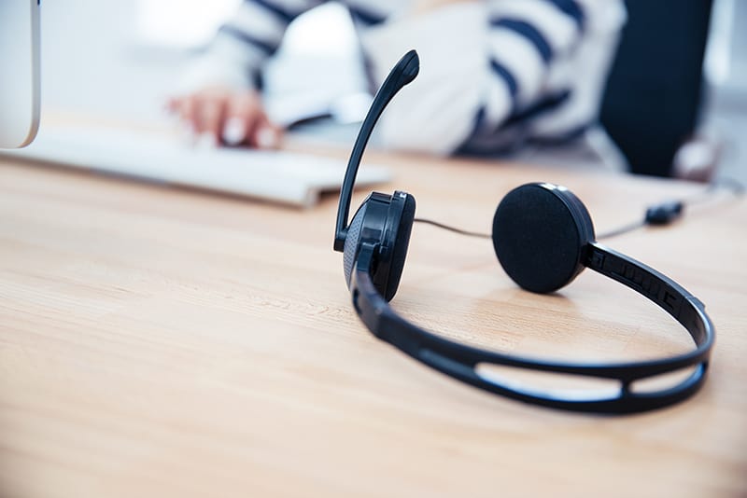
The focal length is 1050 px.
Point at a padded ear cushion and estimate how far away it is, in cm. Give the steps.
Pixel: (542, 236)
Edge pixels: (538, 184), (545, 292)
Size in pixels = √((545 - 538)² + (292 - 184)²) = 108 px
True size ≈ 5.4 cm
Distance = focal length · true size / size in pixels = 1050 · 5.4 / 108 = 52.5 cm
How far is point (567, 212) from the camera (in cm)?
50.2
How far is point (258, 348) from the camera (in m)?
0.443
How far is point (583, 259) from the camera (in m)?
0.511
